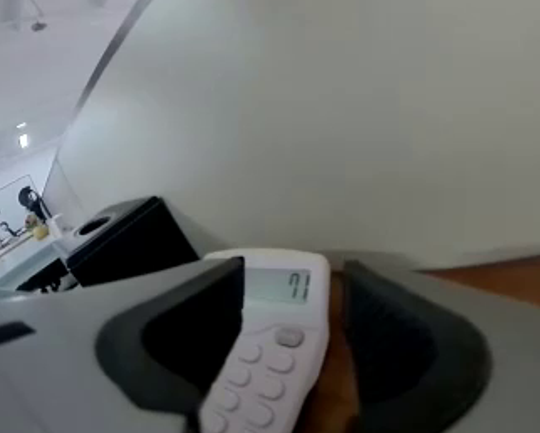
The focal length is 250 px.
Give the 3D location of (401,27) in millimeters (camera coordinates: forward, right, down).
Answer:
(79, 58, -78)

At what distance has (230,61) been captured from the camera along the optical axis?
0.14 metres

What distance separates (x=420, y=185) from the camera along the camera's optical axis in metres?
0.12

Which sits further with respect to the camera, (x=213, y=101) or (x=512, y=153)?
(x=213, y=101)

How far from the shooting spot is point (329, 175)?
15.0 centimetres

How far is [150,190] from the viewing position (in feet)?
0.99

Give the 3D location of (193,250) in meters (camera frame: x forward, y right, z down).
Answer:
(0.322, -0.094, 0.045)

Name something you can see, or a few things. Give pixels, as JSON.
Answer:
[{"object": "calculator", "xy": [260, 385]}]

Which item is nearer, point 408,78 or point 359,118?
point 408,78

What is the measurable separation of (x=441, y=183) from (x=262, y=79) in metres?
0.12

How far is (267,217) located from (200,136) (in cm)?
8.4

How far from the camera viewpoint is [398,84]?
9.7 cm

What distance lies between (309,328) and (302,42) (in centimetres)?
15.3

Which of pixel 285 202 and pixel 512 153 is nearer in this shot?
pixel 512 153

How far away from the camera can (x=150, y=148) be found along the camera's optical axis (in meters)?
0.25

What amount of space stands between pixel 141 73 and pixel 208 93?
8.8cm

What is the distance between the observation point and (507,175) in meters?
0.10

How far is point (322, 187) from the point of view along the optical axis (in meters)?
0.16
